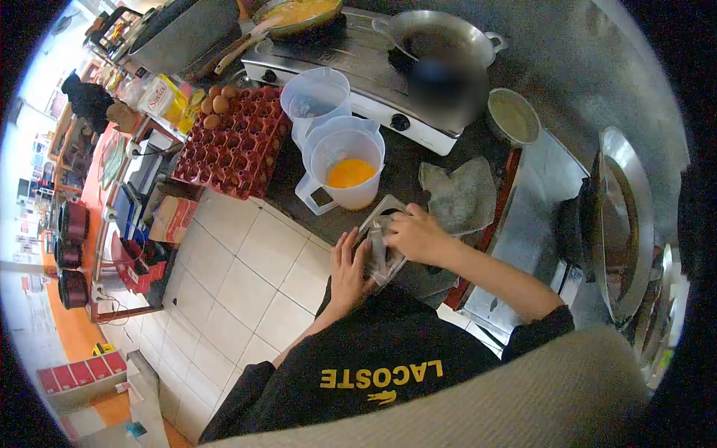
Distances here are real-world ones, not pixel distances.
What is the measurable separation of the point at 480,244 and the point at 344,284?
35.2 cm

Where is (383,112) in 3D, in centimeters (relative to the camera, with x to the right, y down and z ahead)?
(9.1, -26.3, 49.9)

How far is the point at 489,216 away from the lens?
0.492 m

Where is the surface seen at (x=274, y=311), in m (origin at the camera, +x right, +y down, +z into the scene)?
(-0.479, 0.602, 1.427)

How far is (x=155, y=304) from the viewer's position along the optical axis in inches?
59.94

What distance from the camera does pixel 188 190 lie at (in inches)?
53.07

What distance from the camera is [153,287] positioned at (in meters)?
1.424

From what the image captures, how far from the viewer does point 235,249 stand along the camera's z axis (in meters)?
1.527

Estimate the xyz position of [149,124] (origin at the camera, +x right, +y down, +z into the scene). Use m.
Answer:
(-1.790, -0.898, 1.374)

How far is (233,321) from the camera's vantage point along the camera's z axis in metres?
1.409

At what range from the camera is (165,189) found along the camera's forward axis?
119.9 centimetres

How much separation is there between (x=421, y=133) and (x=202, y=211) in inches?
63.86

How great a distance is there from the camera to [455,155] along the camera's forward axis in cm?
51.2

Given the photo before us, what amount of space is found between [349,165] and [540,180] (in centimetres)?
59.1

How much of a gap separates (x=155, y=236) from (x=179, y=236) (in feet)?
0.762

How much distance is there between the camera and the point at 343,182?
56.0 cm

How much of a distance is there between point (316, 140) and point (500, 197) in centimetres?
47.3
